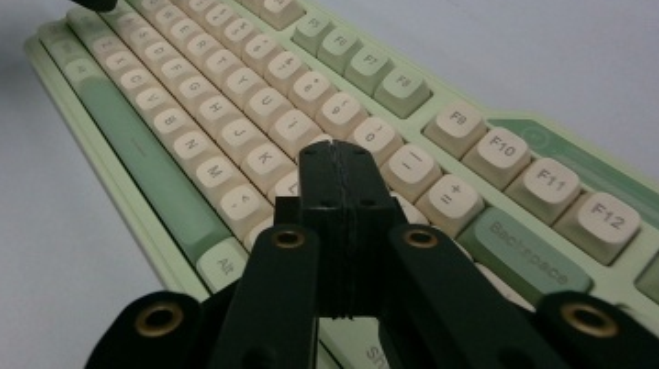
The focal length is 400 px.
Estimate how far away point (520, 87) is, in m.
0.209
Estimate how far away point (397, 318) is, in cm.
6.9
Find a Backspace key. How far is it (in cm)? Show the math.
Pixel: (535, 261)
Endpoints: (508, 284), (541, 240)
Span in the image = sqrt((541 - 508)^2 + (284 - 240)^2) = 55 px
Real span: about 1.8 cm
Distance from the camera = focal length * real span / span in the image = 400 * 1.8 / 55 = 13.1 cm
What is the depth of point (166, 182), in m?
0.163
